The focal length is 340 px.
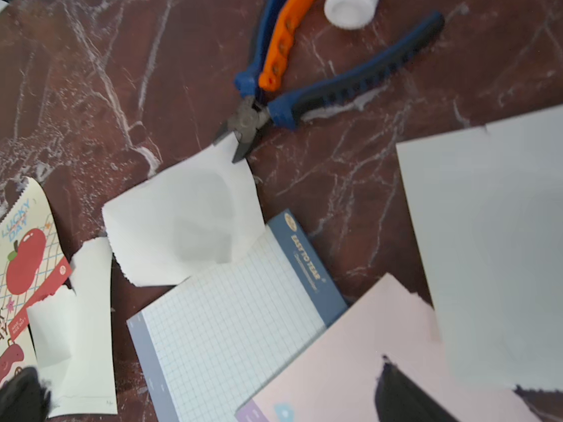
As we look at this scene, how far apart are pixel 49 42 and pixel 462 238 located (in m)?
0.43

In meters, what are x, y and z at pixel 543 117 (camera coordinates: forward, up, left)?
(0.214, 0.047, -0.135)

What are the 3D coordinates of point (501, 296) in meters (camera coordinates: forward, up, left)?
(0.206, -0.040, -0.108)

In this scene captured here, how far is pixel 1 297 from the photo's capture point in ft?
0.95

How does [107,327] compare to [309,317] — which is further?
[107,327]

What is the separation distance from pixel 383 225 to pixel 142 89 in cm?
22.6

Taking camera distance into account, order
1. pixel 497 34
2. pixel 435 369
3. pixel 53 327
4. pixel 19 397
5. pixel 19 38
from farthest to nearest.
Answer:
pixel 19 38 → pixel 53 327 → pixel 497 34 → pixel 435 369 → pixel 19 397

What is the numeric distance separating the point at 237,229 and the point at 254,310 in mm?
49

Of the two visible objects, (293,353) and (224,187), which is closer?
(293,353)

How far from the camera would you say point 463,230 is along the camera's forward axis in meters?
0.21

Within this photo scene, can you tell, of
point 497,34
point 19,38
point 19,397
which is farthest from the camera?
point 19,38

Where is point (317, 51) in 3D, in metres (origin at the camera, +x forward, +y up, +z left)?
(0.250, 0.108, -0.023)

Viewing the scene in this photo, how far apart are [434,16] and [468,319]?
0.16 m

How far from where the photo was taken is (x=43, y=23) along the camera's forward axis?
1.122 ft

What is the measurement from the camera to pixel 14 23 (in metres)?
0.36

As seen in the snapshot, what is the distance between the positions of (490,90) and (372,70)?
6.4 centimetres

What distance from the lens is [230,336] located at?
220mm

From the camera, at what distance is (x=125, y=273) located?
0.788 ft

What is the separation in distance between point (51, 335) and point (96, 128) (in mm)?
181

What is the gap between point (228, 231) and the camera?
219 mm

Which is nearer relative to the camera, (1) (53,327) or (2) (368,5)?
(2) (368,5)

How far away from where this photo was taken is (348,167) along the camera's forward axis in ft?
0.77

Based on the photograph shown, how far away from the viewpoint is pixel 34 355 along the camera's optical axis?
27.4cm
